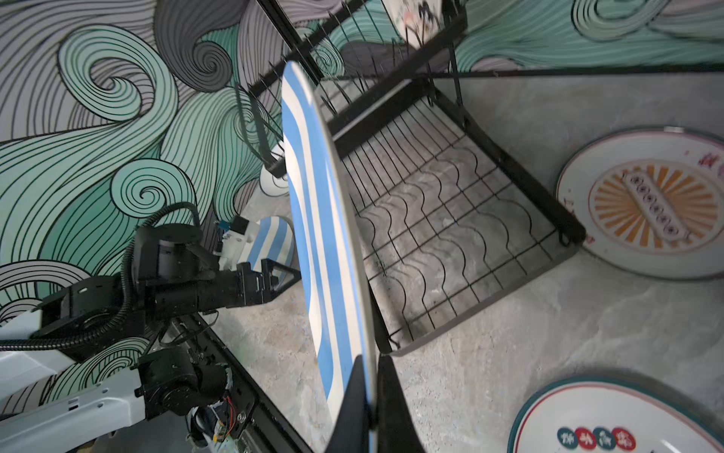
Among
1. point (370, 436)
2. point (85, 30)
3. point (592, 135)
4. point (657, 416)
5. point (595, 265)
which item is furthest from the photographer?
point (85, 30)

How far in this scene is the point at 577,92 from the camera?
0.428m

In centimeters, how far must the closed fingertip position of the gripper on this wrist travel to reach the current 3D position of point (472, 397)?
31.6

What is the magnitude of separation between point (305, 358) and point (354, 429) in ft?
1.472

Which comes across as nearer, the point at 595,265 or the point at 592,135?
the point at 595,265

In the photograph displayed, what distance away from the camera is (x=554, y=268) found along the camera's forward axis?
0.339 meters

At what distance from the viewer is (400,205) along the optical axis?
0.482 meters

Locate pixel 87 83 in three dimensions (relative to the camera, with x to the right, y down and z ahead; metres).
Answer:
(-0.536, -0.245, 0.479)

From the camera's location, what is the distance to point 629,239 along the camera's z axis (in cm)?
32.1

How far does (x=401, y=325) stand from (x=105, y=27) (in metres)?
0.742

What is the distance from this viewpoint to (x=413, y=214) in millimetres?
463

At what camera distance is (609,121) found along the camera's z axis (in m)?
0.388

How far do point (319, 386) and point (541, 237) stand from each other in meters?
0.406

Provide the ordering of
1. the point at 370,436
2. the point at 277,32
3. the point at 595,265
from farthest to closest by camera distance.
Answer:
the point at 277,32, the point at 595,265, the point at 370,436

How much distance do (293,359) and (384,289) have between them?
8.22 inches

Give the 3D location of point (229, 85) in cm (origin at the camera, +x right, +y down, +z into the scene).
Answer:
(-37.1, -33.4, 66.0)

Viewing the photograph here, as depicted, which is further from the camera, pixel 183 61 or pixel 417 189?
pixel 183 61

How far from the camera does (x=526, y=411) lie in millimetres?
291

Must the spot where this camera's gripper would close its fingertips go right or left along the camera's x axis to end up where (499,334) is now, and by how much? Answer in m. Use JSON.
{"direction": "right", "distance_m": 0.174}

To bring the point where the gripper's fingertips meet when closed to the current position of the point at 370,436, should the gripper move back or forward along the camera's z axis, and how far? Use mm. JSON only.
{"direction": "back", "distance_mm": 25}

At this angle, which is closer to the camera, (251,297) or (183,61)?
(251,297)

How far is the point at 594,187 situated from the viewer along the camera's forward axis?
1.180ft

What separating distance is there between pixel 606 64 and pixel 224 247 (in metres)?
0.723

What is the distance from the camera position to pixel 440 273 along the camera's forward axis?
407 millimetres

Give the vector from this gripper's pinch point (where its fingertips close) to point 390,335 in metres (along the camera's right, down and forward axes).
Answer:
(0.030, 0.113, 0.301)

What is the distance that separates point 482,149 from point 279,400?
0.538 metres

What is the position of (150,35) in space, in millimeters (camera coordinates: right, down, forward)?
(-460, -364, 526)
